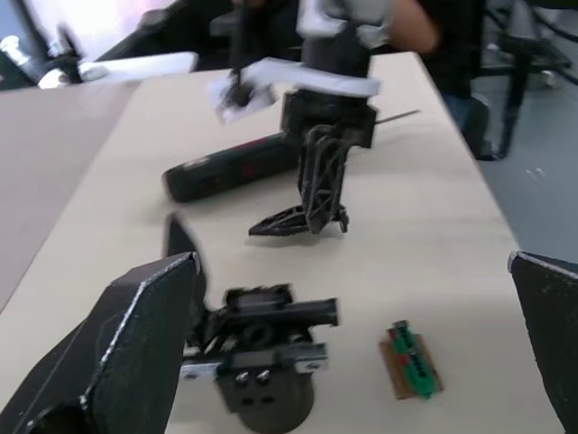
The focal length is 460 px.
Is pixel (145, 415) less than 3 cm from the camera? Return a boolean. False
Is pixel (0, 46) less than 44 cm from the camera? Return a boolean. False
Is pixel (158, 294) less than 6 cm from the camera? Return a boolean. False
Is pixel (522, 264) less than 18 cm from the camera? Return a boolean. True
Is pixel (277, 249) less than 60 cm from the camera? Return a boolean. True
Is pixel (369, 348) less than 46 cm from the camera? Return a boolean. True
How far away does pixel (489, 238) sit from the point where this was shot in cm? Roughly is fine. Leave out the unit. 35
Using depth, how far is pixel (489, 238) from pixel (145, 415) in cm? Roughly is fine. Leave out the unit. 32
